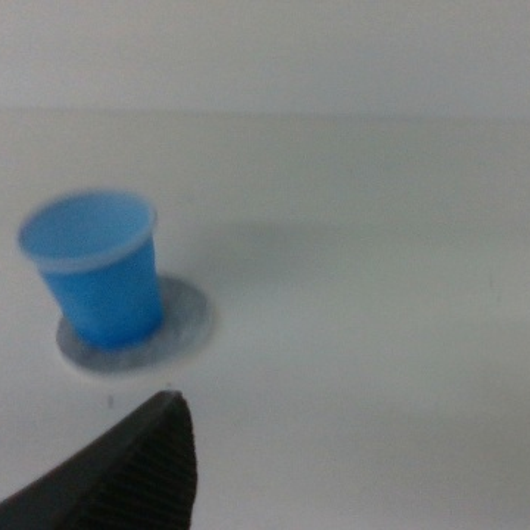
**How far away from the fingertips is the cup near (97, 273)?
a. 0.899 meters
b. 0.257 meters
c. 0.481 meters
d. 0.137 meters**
b.

